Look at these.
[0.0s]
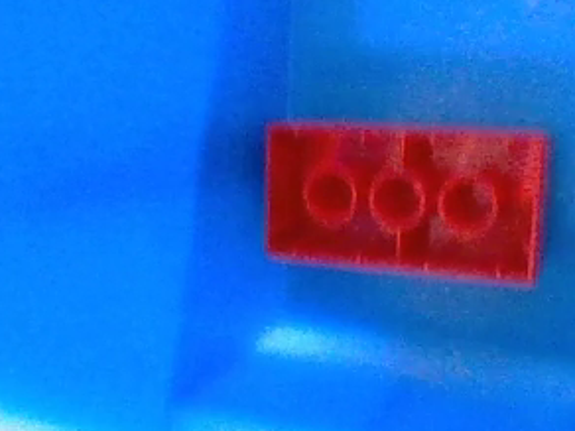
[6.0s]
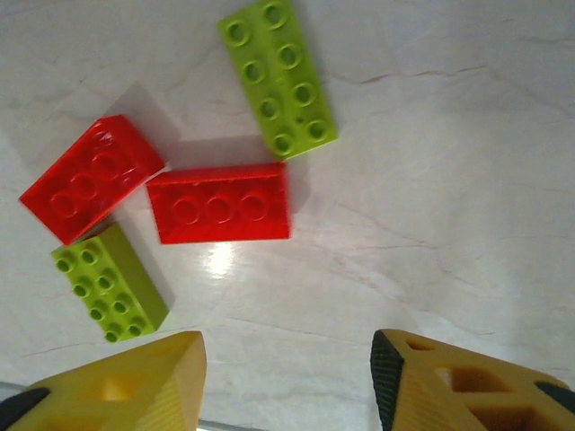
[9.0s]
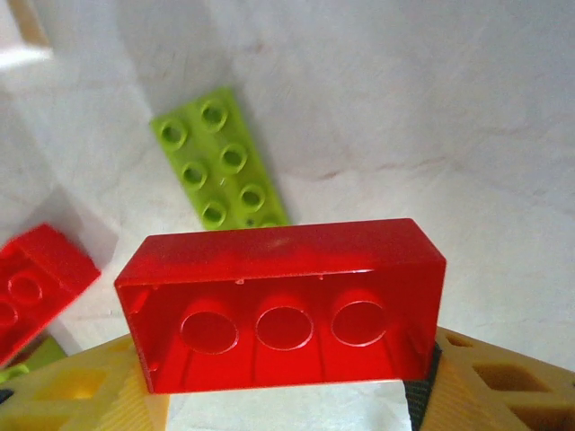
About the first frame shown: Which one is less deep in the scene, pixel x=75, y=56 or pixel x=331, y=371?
Pixel x=75, y=56.
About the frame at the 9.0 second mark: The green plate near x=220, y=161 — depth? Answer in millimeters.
126 mm.
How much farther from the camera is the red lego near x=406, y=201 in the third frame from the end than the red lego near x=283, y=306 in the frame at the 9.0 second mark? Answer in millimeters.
106 mm.
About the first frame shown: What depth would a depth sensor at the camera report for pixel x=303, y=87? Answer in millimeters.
203 mm.
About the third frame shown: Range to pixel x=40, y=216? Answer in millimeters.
148 mm.
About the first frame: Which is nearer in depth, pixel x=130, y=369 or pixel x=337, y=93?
Pixel x=130, y=369.
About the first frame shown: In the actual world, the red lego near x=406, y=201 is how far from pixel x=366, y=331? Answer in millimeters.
45 mm.
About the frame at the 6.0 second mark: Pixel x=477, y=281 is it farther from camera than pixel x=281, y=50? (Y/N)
Y.
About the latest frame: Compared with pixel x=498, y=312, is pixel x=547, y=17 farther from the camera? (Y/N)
N.
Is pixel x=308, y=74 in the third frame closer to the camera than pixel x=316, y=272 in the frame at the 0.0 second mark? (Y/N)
Y.
